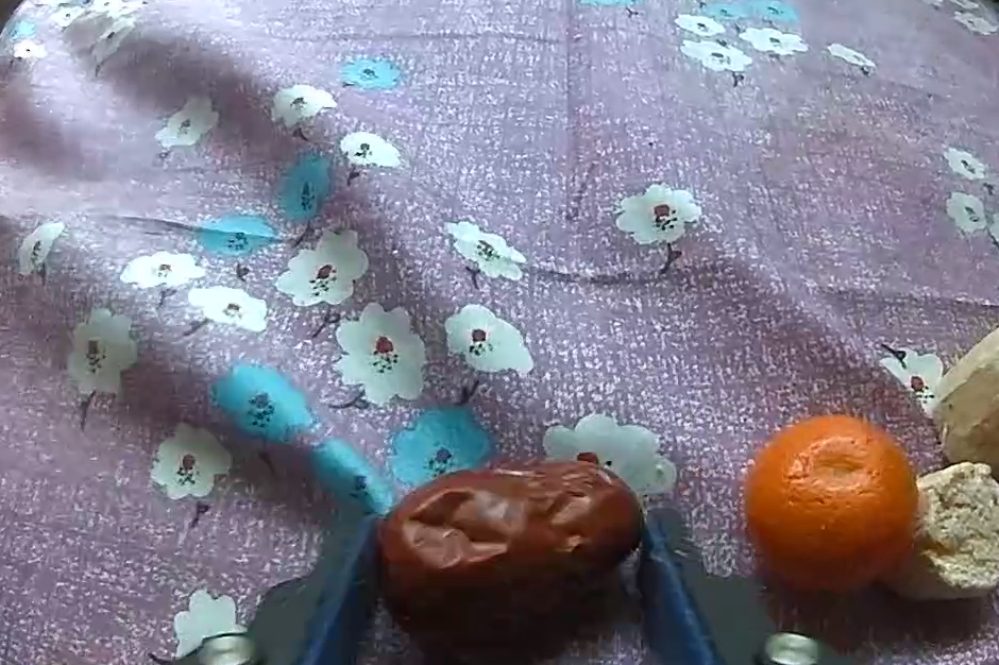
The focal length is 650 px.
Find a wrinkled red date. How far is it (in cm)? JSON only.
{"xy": [509, 541], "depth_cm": 9.9}
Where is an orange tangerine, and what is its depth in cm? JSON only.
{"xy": [831, 500], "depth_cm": 10.5}
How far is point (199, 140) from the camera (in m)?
0.198
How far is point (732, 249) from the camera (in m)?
0.156
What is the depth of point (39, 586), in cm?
11.7
